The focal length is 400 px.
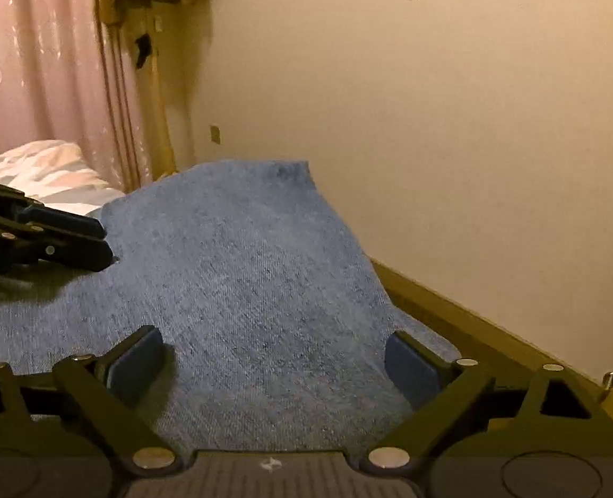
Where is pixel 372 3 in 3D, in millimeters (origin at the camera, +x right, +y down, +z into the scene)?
(208, -726, 999)

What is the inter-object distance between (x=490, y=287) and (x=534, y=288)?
0.145m

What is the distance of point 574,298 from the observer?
34.83 inches

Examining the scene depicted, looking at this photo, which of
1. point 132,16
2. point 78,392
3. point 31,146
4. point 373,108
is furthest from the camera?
point 132,16

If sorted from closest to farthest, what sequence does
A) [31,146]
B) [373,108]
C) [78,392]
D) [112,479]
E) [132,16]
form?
1. [112,479]
2. [78,392]
3. [31,146]
4. [373,108]
5. [132,16]

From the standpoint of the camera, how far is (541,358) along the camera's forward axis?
0.977m

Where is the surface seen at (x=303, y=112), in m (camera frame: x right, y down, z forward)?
(-0.007, -0.496, 1.380)

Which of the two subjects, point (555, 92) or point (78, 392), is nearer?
point (78, 392)

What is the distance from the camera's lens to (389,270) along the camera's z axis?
4.487 feet

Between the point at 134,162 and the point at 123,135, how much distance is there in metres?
0.151

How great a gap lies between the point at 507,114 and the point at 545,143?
0.398 ft

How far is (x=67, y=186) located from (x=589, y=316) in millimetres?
1220

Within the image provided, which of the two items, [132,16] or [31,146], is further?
[132,16]

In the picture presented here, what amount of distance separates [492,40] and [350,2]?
0.470 meters

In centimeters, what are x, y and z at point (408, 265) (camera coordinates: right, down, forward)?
(34.4, 5.4, 130.2)

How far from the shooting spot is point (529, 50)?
29.73 inches

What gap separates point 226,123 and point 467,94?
1.134 m

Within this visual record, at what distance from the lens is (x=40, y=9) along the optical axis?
1.172m

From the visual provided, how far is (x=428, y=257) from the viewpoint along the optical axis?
4.023ft

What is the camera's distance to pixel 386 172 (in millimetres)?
1226

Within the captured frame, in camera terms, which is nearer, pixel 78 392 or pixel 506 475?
pixel 506 475

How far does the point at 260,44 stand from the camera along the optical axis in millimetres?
1380

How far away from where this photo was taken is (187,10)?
1.535 meters
